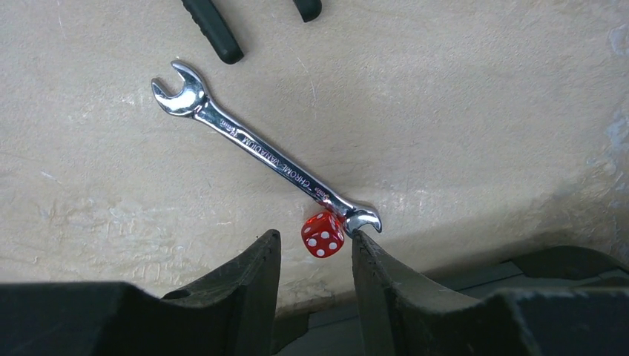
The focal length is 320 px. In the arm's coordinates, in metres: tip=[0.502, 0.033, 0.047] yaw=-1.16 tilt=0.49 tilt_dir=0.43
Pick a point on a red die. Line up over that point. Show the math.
Red die: pixel (323, 234)
Spot straight below the gripper: (317, 220)
Offset right in the picture ≈ 0.004 m
Offset up in the picture ≈ -0.007 m
Picture right, in the arm's axes = (cos(yaw), sin(yaw)) = (cos(-1.16), sin(-1.16)) = (0.399, -0.917)
Picture up, in the arm's axes = (-sin(yaw), cos(yaw)) = (0.917, 0.399)
Move = offset right · picture right + offset up · picture up = 0.004 · (0.399, -0.917) + (-0.007) · (0.917, 0.399) = (-0.005, -0.006) m
Target = tip + move = (0.502, 0.033) + (-0.005, -0.006) = (0.497, 0.027) m
Length of the move = √((-0.005)² + (-0.006)²) = 0.008 m
Lined up already (within 0.02 m)? 0.008 < 0.02, so yes
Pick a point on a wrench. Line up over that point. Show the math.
Wrench: pixel (260, 157)
Spot straight below the gripper: (317, 220)
Offset right in the picture ≈ -0.029 m
Offset up in the picture ≈ 0.031 m
Picture right, in the arm's axes = (cos(yaw), sin(yaw)) = (cos(-1.16), sin(-1.16)) = (0.399, -0.917)
Picture up, in the arm's axes = (-sin(yaw), cos(yaw)) = (0.917, 0.399)
Move = offset right · picture right + offset up · picture up = -0.029 · (0.399, -0.917) + 0.031 · (0.917, 0.399) = (0.017, 0.039) m
Target = tip + move = (0.502, 0.033) + (0.017, 0.039) = (0.519, 0.072) m
Length of the move = √(0.017² + 0.039²) = 0.043 m
Lined up already (within 0.02 m)? 0.043 ≥ 0.02, so no
